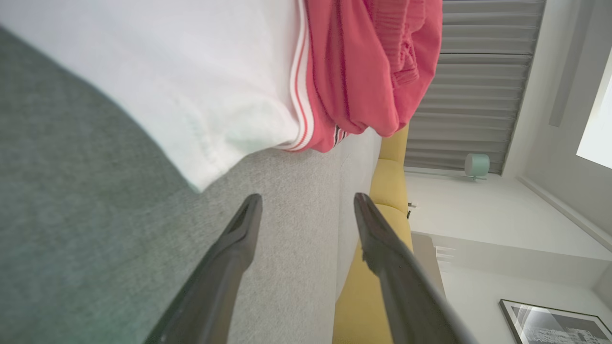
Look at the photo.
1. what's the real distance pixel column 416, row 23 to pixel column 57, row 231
~19.0 cm.
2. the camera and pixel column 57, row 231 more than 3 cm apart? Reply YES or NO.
YES.
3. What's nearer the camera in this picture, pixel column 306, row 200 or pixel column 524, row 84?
Pixel column 306, row 200.
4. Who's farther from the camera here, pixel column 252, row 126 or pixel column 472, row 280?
Pixel column 472, row 280.
